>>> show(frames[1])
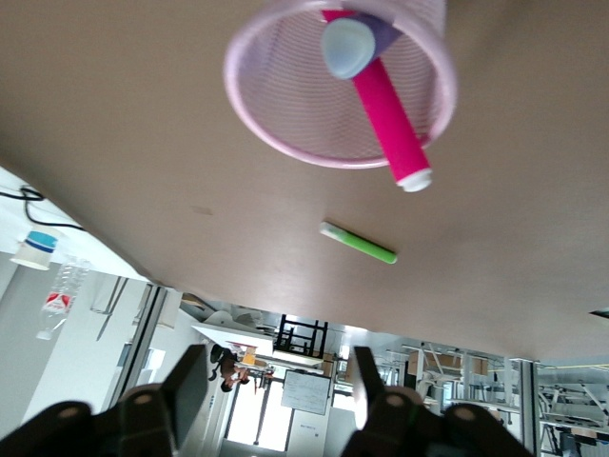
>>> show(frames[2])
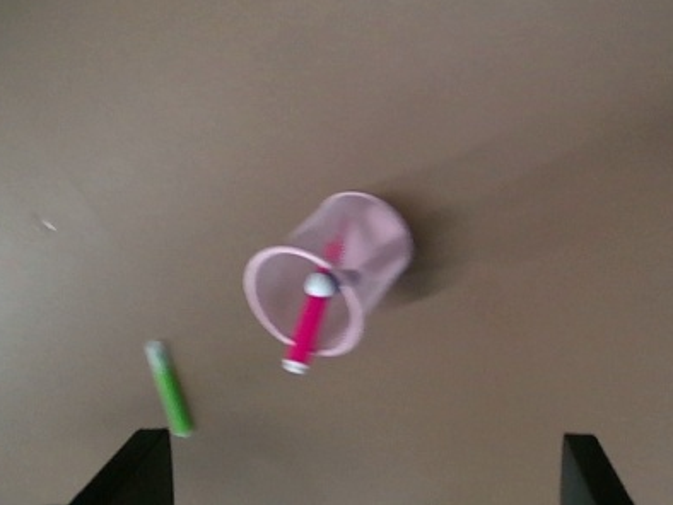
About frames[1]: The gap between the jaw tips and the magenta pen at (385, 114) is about 0.11 metres.
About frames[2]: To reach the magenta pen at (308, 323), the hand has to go left.
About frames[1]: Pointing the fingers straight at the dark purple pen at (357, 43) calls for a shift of 0.03 metres to the right and 0.13 metres up.
